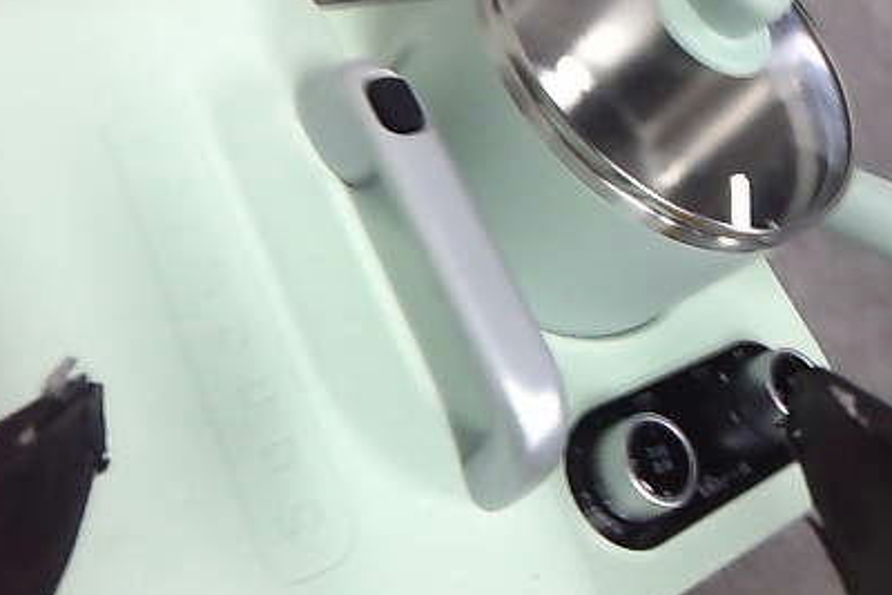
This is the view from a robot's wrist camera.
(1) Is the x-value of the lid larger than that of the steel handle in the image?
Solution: Yes
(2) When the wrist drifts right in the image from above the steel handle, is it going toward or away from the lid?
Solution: Toward
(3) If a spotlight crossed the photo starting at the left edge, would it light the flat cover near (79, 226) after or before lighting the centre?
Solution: Before
